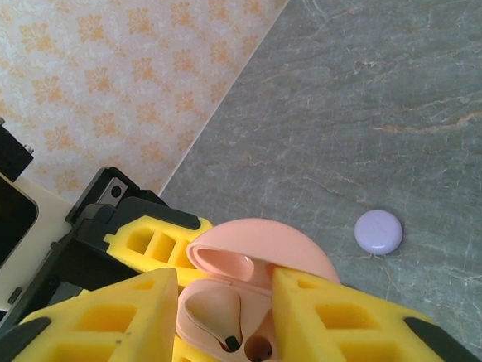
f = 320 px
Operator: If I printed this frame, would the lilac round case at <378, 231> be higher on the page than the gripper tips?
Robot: yes
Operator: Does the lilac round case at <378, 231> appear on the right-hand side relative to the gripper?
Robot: yes
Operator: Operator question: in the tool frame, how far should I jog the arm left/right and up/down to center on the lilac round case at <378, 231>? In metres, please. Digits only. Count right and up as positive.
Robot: 0.17, -0.15
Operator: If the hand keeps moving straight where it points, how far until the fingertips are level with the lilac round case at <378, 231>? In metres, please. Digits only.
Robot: 0.21
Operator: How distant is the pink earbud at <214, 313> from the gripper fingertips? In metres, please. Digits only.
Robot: 0.01
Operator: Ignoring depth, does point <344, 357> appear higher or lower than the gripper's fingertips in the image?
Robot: lower
